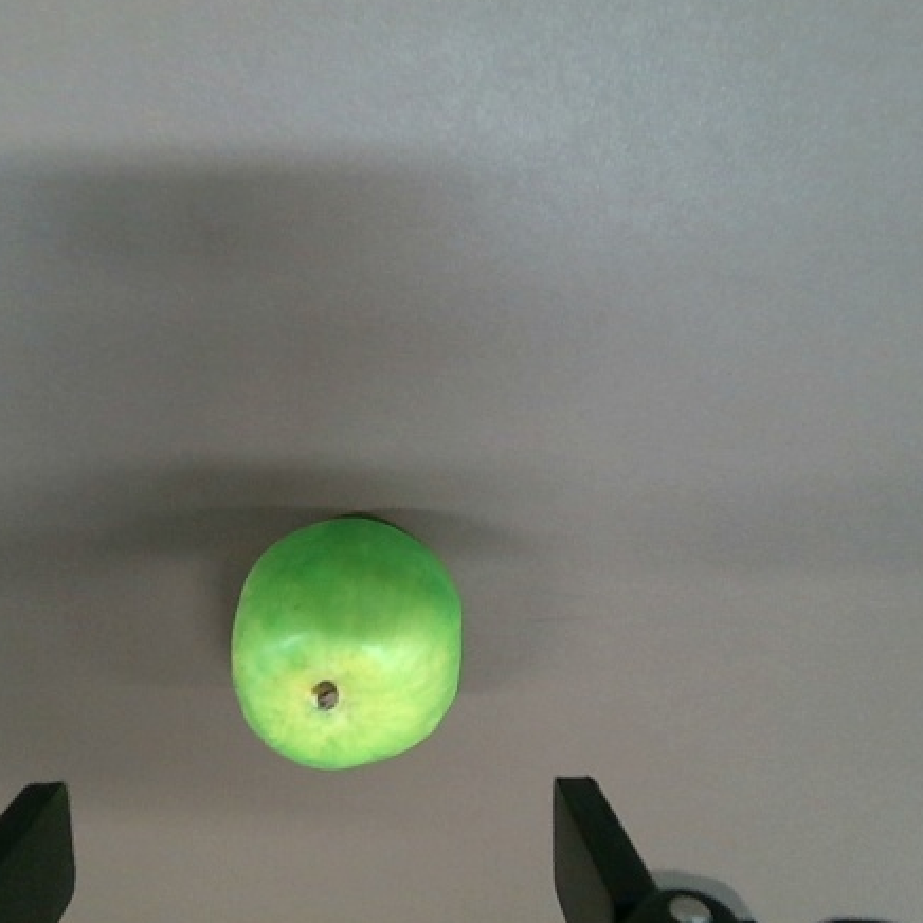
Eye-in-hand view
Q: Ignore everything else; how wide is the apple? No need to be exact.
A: 0.07 meters
